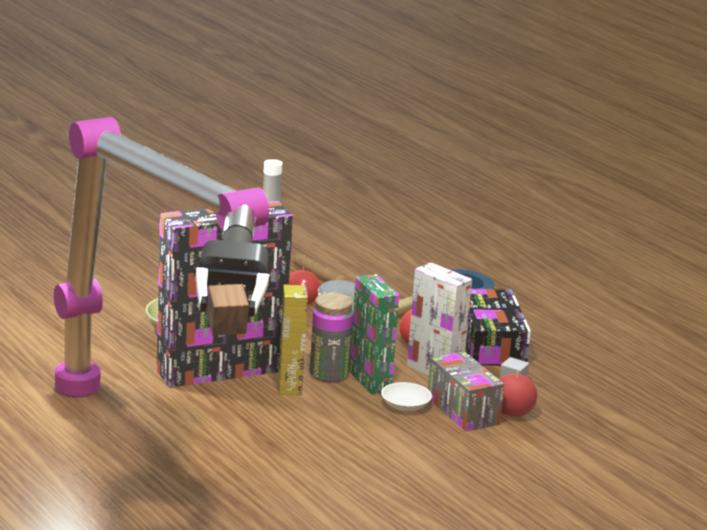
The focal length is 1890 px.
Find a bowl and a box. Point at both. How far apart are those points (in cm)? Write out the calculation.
Bowl: pixel (406, 396), depth ~ 307.4 cm
Box: pixel (437, 315), depth ~ 310.6 cm
Gap in the image plane ~ 14.0 cm
Depth gap = 310.6 - 307.4 = 3.2 cm
Total distance = sqrt(gap in the image plane**2 + depth gap**2) = sqrt(14.0**2 + 3.2**2) = 14.4 cm
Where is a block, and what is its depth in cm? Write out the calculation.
Pixel: (227, 309)
Edges: (227, 285), (227, 334)
Span in the image = 334 - 285 = 49 px
True span ~ 6.5 cm
Distance from the camera = focal length * true span / span in the image = 1890 * 6.5 / 49 = 250.7 cm
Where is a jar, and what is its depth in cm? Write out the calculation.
Pixel: (331, 337)
Edges: (328, 382), (334, 294)
Span in the image = sqrt((334 - 328)**2 + (382 - 294)**2) = 88 px
True span ~ 14.6 cm
Distance from the camera = focal length * true span / span in the image = 1890 * 14.6 / 88 = 313.6 cm
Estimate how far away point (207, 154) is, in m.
4.063
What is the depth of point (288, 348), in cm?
302.8
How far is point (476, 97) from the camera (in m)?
4.536
